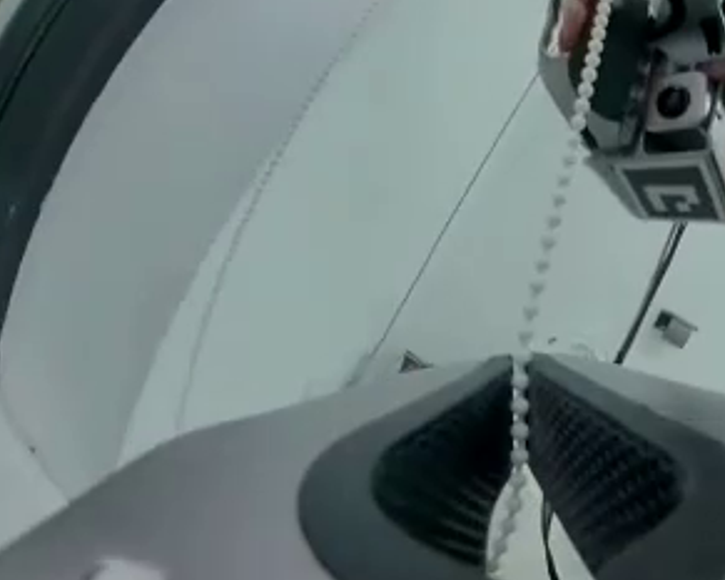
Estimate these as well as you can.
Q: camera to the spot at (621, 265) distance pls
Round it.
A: 148 cm
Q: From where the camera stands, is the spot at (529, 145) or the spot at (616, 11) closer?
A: the spot at (616, 11)
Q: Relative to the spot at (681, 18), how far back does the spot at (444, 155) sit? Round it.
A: 56 cm
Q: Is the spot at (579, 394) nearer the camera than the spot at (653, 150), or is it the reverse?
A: the spot at (579, 394)
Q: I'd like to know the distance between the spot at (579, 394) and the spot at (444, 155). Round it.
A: 65 cm
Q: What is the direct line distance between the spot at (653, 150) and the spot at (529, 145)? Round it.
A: 164 cm
